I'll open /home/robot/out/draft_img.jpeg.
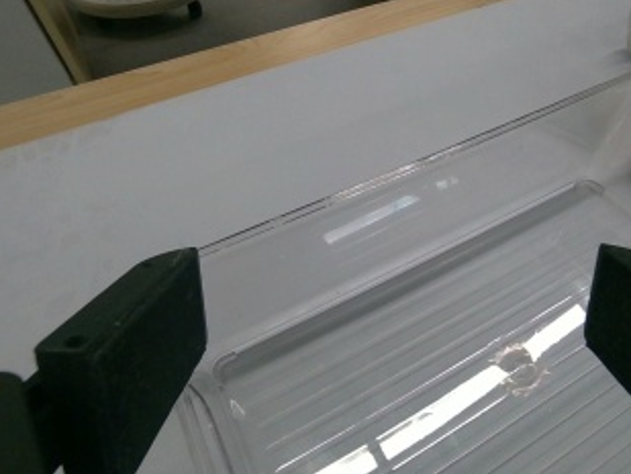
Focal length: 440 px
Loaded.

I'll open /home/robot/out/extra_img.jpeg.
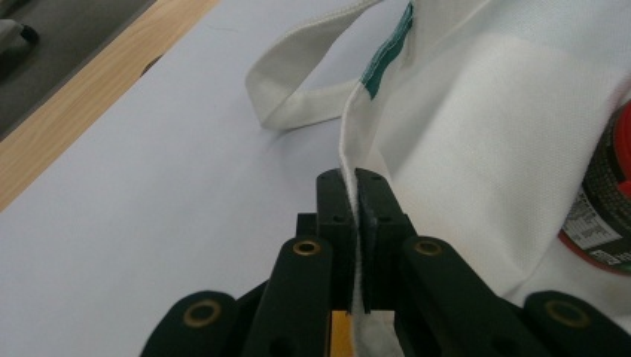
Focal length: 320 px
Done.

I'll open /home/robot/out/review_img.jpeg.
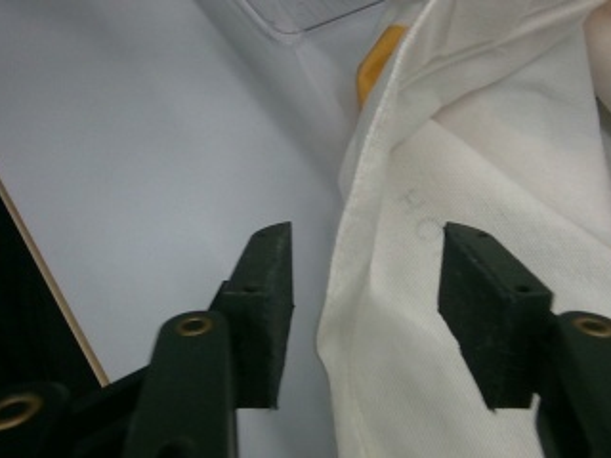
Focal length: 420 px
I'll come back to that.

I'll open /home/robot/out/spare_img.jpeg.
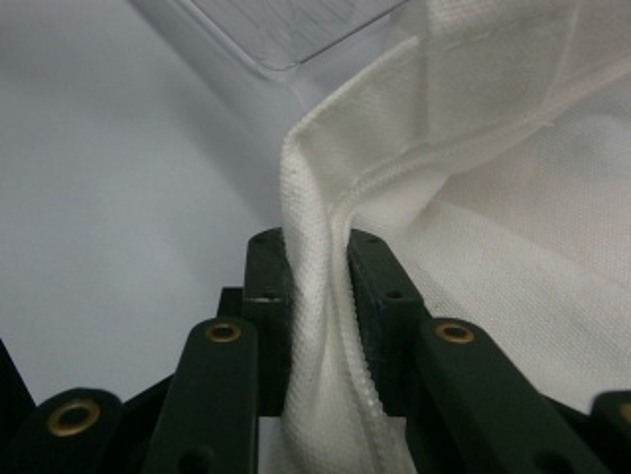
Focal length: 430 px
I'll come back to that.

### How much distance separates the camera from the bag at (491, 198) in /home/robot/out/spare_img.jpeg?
14.8 cm

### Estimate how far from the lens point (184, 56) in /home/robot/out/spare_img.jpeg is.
17.2 cm

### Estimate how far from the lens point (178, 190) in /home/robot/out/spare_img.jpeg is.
14.6 cm

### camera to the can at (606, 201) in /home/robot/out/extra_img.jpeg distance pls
11.5 cm

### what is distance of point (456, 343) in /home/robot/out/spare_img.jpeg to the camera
6.8 cm

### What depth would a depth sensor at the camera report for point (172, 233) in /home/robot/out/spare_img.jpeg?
13.9 cm

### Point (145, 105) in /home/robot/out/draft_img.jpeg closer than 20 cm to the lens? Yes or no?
no

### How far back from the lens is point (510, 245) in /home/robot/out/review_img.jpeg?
13.3 cm

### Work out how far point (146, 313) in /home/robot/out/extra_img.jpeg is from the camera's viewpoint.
17.8 cm

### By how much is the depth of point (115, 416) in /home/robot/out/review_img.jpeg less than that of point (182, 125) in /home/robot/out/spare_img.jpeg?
9.6 cm

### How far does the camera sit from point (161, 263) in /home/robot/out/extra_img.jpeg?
18.8 cm

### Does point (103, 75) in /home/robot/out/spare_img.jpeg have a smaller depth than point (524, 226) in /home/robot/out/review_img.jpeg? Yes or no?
no

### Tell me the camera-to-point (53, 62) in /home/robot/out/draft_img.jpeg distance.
122.7 cm

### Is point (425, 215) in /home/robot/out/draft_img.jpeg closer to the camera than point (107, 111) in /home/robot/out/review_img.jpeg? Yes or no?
no

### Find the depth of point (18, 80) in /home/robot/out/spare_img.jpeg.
15.9 cm

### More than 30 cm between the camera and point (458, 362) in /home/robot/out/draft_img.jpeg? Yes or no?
no

